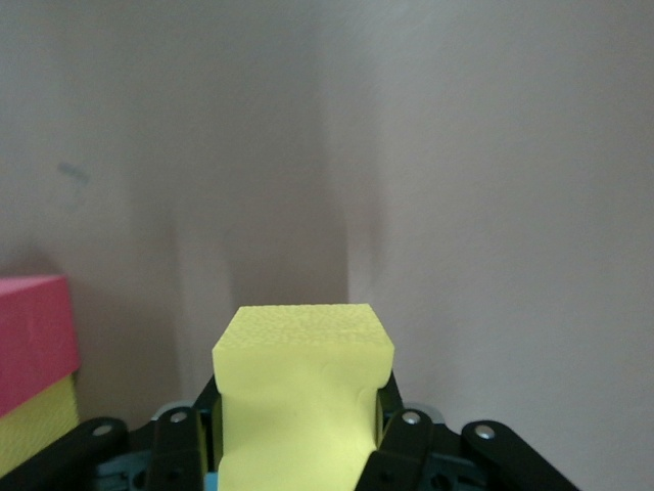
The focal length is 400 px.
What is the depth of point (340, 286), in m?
0.23
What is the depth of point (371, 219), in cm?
22.8
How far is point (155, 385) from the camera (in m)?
0.25
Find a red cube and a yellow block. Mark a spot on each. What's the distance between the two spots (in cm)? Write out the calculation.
Red cube: pixel (35, 338), depth: about 21.8 cm
Yellow block: pixel (305, 388), depth: about 13.2 cm
Offset across the image: about 15.6 cm
Depth offset = 21.8 - 13.2 = 8.6 cm
Distance = sqrt(offset across the image^2 + depth offset^2) = sqrt(15.6^2 + 8.6^2) = 17.8 cm
